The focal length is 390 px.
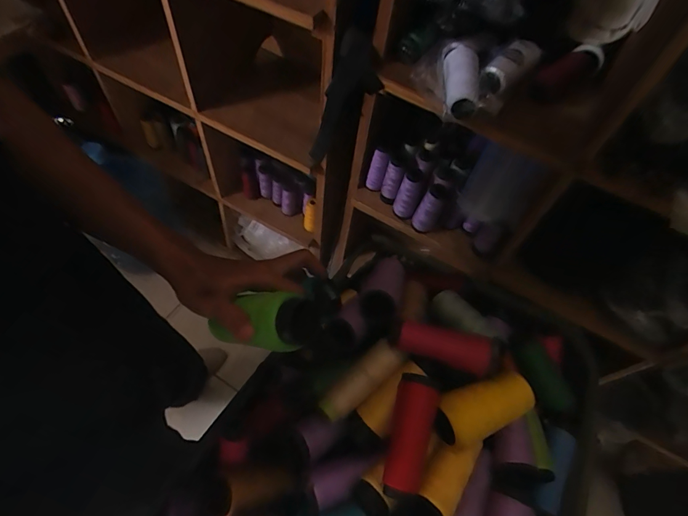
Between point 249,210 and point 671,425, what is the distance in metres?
1.21

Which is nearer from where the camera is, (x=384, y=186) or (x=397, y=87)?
(x=397, y=87)

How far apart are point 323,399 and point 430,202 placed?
1.430 ft

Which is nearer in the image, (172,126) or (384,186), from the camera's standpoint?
(384,186)

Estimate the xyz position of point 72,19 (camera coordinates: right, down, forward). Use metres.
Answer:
(-0.602, -0.530, 0.860)

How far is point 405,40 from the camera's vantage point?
57.2 cm

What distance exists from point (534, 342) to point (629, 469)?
89.9 centimetres

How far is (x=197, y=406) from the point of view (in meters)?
1.10

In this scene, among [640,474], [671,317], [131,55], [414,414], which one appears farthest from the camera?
[640,474]

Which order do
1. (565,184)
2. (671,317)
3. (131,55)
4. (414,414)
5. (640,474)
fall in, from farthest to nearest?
(640,474) > (131,55) > (671,317) > (565,184) > (414,414)

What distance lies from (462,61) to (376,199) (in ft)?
1.17

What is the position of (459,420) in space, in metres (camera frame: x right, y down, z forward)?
(0.118, 0.167, 0.398)

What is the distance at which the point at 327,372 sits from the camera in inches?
18.74

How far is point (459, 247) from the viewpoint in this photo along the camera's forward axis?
32.40 inches

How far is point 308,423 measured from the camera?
1.417 ft

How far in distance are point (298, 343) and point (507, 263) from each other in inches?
23.33

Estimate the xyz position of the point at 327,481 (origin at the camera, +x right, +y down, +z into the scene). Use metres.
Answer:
(-0.018, 0.236, 0.410)

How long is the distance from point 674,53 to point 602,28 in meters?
0.25

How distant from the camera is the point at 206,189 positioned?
1181 mm

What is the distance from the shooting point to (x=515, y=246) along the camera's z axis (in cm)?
73.5

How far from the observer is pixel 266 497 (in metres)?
0.46

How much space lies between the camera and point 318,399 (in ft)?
1.46

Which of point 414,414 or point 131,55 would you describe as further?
point 131,55
